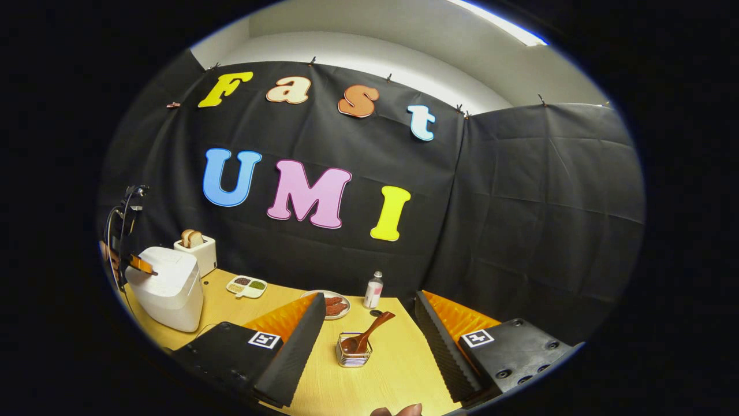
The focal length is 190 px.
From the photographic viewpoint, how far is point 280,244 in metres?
0.79

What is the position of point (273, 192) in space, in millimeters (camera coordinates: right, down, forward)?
(-448, -105, 770)

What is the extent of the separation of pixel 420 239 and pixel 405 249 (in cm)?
10.9

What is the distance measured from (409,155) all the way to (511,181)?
1.949 ft

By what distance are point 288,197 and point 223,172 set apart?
0.40 meters

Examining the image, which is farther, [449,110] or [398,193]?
[449,110]

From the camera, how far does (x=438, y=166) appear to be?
1.03 meters

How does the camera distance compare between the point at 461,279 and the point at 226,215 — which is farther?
the point at 461,279

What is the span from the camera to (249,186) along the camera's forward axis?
72.9 centimetres

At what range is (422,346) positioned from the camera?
430 millimetres

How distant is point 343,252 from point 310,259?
0.16m

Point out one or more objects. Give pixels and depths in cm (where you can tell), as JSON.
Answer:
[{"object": "wooden spoon", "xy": [370, 333], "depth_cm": 37.9}, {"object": "chopstick holder", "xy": [353, 359]}, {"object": "wooden table", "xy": [392, 375]}, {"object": "small bottle", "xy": [373, 290], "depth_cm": 66.1}, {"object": "plate", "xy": [334, 305], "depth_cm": 62.9}, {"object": "toaster", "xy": [196, 251]}]

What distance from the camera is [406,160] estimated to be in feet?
3.18

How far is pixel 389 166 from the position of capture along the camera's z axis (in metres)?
0.93

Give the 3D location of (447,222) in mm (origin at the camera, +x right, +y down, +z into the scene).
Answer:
(453, 67, 1018)

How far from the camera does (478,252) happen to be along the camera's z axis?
31.54 inches

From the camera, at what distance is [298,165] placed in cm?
78.6
